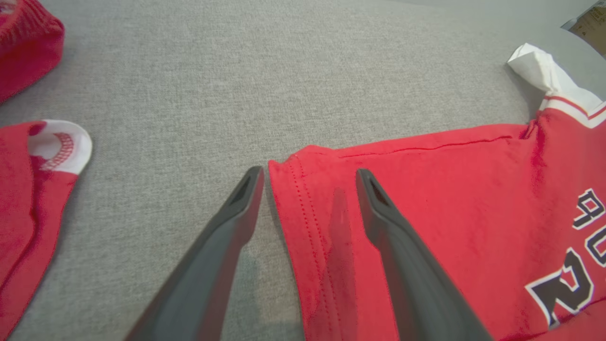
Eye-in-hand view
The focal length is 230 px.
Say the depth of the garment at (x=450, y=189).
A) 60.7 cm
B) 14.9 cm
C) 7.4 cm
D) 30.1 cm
B
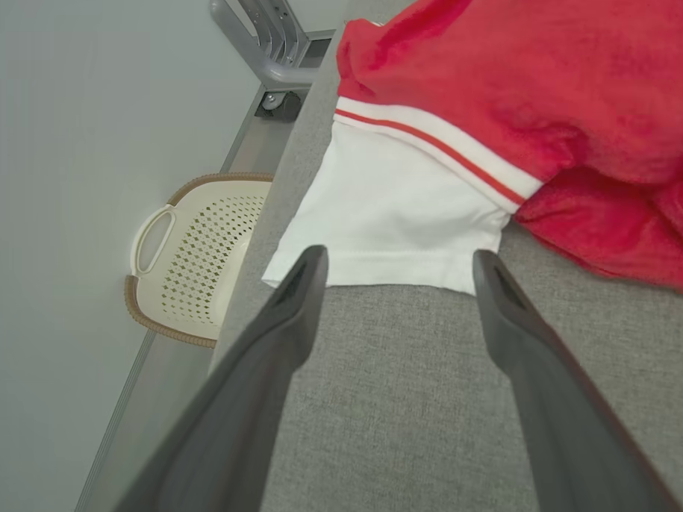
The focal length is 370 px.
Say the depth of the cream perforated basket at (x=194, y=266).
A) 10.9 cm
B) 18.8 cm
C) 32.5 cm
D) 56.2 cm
D
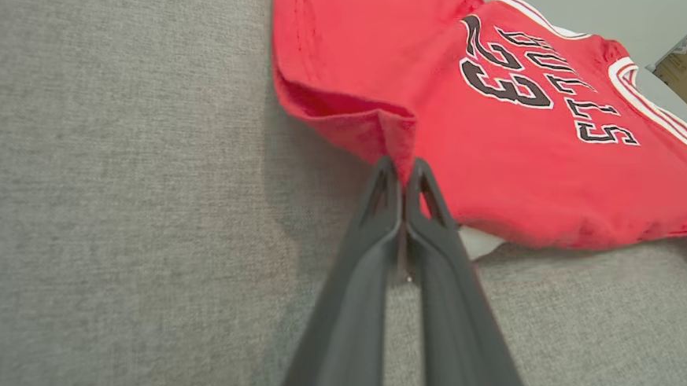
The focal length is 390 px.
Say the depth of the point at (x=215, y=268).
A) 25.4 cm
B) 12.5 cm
B
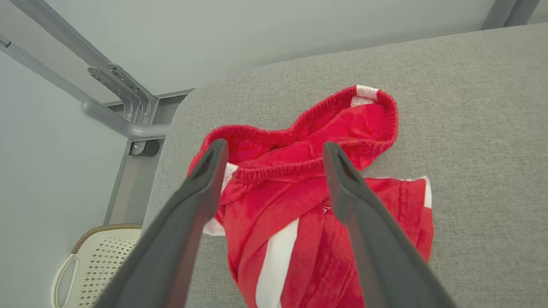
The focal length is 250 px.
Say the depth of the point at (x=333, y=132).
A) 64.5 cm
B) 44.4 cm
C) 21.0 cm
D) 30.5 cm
C
